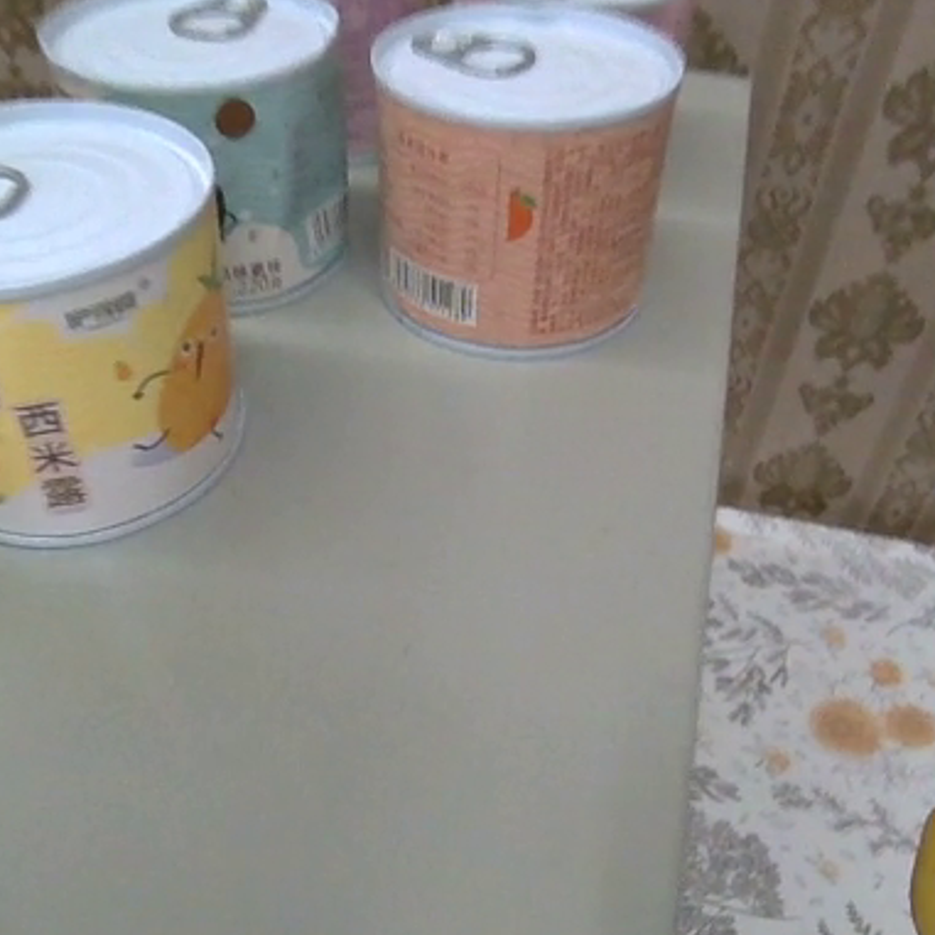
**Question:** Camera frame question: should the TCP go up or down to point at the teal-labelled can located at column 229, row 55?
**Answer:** Shift up, then it points at the teal-labelled can located at column 229, row 55.

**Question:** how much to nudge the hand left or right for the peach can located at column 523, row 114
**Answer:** Should be 21 millimetres right.

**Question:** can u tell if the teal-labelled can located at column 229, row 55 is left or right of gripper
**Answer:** Confirmed: left.

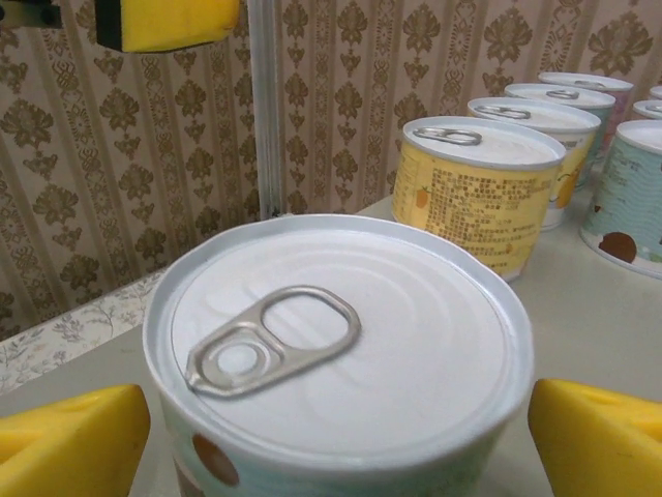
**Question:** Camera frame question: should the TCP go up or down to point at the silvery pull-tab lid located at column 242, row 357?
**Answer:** Shift up, then it points at the silvery pull-tab lid located at column 242, row 357.

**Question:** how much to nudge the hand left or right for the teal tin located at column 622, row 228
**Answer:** Should be 151 millimetres right.

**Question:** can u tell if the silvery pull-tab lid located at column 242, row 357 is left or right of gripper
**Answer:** Confirmed: left.

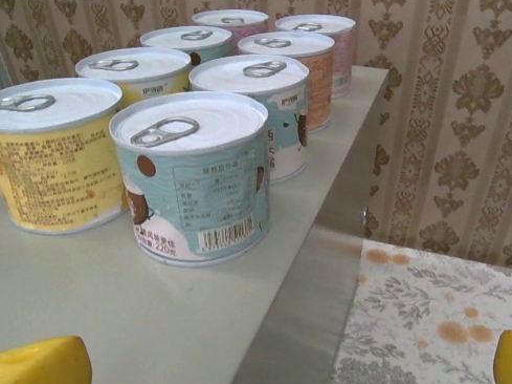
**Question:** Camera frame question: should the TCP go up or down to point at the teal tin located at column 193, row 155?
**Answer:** Shift up, then it points at the teal tin located at column 193, row 155.

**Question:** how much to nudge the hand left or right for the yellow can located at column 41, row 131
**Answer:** Should be 116 millimetres left.

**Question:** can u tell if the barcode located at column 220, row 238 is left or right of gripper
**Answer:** Confirmed: left.

